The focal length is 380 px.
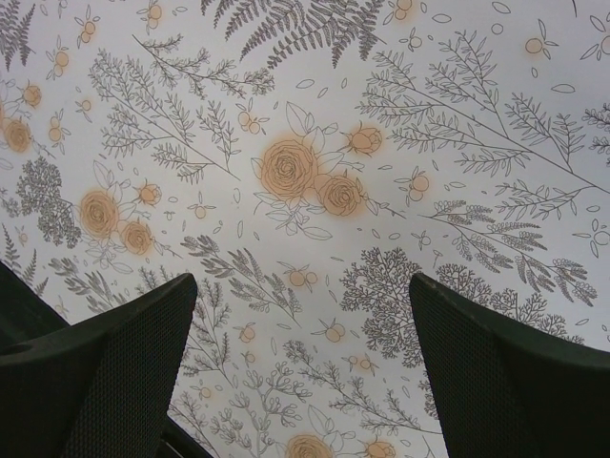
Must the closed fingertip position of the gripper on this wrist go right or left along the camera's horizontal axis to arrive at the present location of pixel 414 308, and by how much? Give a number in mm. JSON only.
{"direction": "right", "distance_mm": 44}

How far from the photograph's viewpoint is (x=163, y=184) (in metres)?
0.290

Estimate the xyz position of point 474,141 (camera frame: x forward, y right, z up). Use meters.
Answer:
(0.225, 0.102, 0.055)

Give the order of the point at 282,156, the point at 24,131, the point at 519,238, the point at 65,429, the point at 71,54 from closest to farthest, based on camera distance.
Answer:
the point at 65,429 < the point at 519,238 < the point at 282,156 < the point at 71,54 < the point at 24,131

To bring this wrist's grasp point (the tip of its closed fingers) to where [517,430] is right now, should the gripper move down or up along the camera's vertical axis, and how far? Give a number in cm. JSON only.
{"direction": "down", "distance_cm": 2.0}

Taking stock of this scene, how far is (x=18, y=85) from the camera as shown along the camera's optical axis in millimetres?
317

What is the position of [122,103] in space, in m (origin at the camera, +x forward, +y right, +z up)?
(0.290, -0.143, 0.101)

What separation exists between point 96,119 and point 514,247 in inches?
12.61

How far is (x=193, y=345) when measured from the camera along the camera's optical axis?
0.994ft

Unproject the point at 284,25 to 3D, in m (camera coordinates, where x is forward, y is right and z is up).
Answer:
(0.247, -0.014, 0.138)

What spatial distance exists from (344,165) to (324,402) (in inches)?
6.81

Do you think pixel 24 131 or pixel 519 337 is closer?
pixel 519 337

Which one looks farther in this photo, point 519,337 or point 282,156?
point 282,156

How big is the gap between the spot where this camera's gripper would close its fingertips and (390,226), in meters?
0.115

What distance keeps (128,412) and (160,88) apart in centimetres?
24.9

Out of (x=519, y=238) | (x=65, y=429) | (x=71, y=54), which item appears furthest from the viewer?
(x=71, y=54)

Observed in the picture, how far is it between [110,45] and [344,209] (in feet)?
0.727

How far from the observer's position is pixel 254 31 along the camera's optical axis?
0.253 metres

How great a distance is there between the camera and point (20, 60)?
0.312 metres

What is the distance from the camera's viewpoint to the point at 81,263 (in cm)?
32.4

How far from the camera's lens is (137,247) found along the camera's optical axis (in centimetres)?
30.5

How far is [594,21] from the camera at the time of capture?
0.200 m

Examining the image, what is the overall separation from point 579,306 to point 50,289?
1.355ft

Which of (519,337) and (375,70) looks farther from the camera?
(375,70)

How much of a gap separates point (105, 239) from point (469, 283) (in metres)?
0.284

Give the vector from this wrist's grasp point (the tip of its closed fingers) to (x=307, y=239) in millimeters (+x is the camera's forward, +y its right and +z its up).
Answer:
(114, 3, 15)

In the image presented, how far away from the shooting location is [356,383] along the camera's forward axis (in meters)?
0.268
